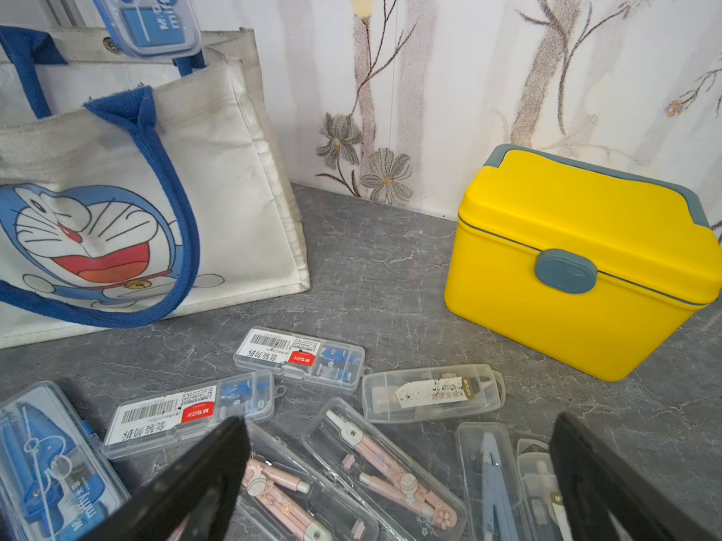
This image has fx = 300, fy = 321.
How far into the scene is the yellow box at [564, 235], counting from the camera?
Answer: Roughly 23.7 centimeters.
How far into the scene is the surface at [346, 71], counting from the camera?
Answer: About 47.4 centimeters.
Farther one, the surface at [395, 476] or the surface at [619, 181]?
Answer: The surface at [619, 181] is the farther one.
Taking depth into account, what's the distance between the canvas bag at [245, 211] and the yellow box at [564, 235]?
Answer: Somewhere around 29.2 centimeters.
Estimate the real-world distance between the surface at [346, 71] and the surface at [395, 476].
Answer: Around 50.2 centimeters, point to point.
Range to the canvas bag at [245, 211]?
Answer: 31.1 centimeters from the camera.
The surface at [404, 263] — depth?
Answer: The surface at [404, 263] sits about 44.2 centimeters away.
